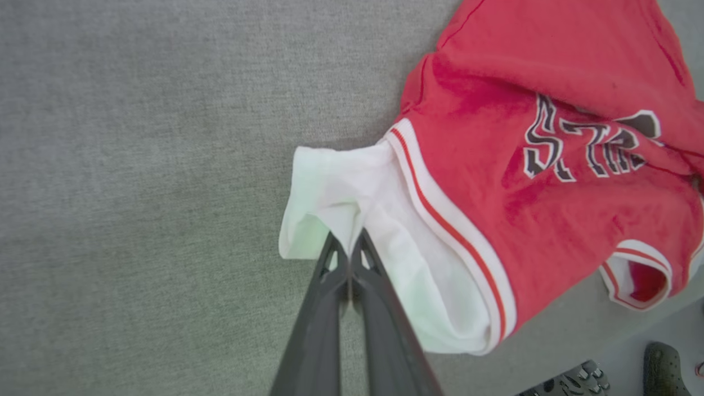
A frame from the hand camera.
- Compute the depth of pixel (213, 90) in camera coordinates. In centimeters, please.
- about 14.0 cm
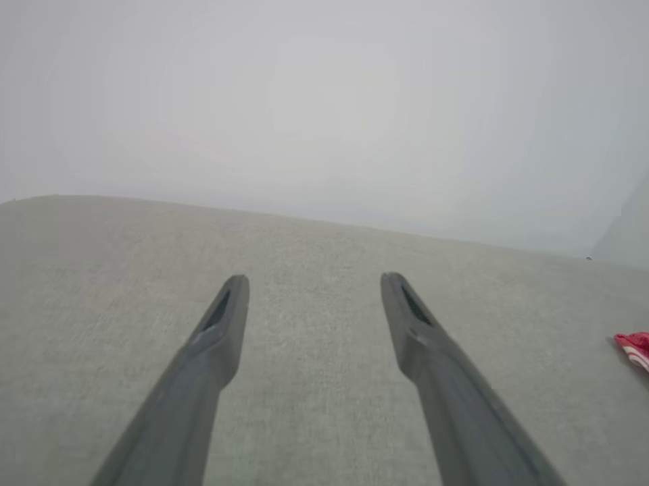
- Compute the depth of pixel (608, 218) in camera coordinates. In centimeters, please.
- about 67.8 cm
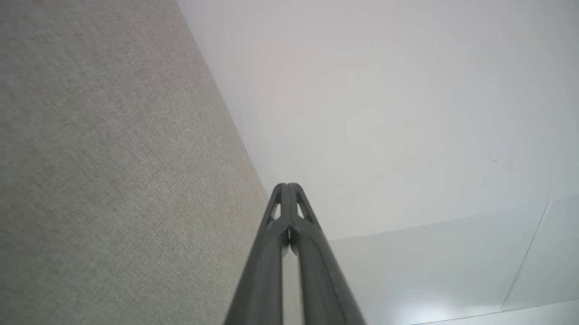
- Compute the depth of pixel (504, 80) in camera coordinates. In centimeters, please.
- about 43.6 cm
